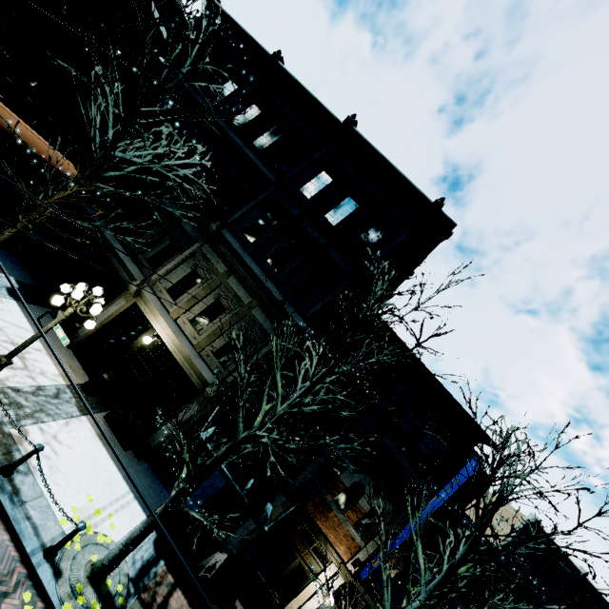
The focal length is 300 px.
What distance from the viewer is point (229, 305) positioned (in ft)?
38.4

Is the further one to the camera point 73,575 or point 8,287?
point 8,287

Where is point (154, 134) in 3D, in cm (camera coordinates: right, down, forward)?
(-691, -783, 1403)

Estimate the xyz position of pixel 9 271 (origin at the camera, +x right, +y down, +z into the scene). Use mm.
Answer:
(-11342, -1264, 11727)

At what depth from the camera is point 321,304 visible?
11469 millimetres

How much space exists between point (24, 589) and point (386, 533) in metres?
7.79

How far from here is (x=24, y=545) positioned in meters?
6.07

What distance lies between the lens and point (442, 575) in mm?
7109

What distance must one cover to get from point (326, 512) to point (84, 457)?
25.3 ft

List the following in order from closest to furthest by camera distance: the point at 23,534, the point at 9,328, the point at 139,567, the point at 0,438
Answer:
the point at 23,534
the point at 0,438
the point at 139,567
the point at 9,328

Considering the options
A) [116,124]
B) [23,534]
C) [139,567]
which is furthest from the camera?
[116,124]

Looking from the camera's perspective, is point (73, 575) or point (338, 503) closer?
point (73, 575)

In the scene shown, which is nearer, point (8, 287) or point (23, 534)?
point (23, 534)

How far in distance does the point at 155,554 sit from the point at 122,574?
4.34 feet

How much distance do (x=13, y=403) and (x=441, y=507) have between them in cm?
1312

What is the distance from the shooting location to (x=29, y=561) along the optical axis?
600 cm

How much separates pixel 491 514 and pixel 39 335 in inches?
465

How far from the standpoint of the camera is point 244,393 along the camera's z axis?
7496 mm

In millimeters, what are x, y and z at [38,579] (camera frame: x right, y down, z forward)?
(-5172, 5357, 5922)

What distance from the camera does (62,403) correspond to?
9406 mm

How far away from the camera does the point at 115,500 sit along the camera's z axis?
8.63 metres

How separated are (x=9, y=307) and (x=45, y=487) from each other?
695 centimetres

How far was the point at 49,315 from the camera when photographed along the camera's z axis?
471 inches
